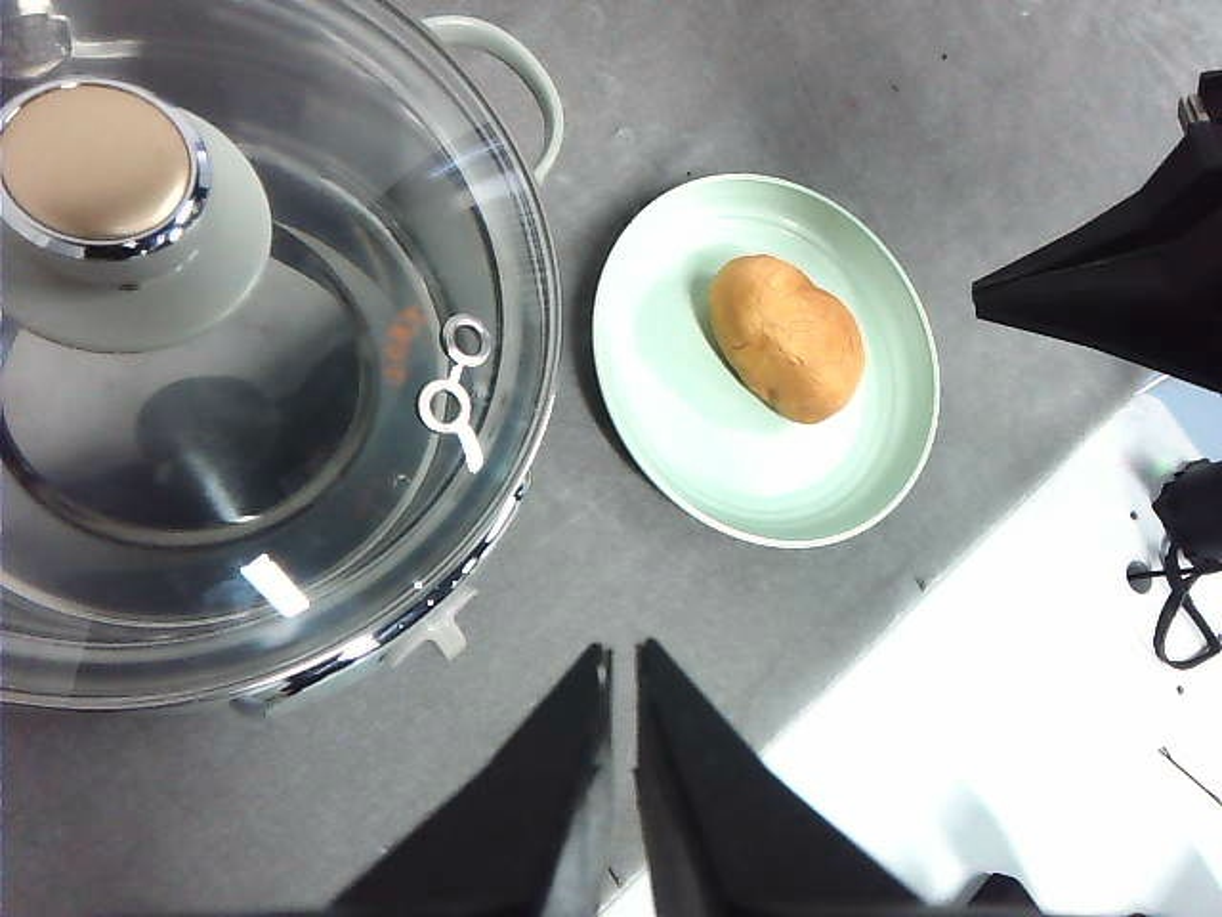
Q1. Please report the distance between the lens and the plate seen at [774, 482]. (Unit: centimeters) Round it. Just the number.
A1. 46

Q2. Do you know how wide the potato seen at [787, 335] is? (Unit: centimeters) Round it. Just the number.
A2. 6

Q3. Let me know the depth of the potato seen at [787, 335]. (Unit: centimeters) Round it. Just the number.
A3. 44

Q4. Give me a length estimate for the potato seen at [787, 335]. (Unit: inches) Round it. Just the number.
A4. 4

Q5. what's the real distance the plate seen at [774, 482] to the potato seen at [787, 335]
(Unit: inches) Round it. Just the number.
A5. 3

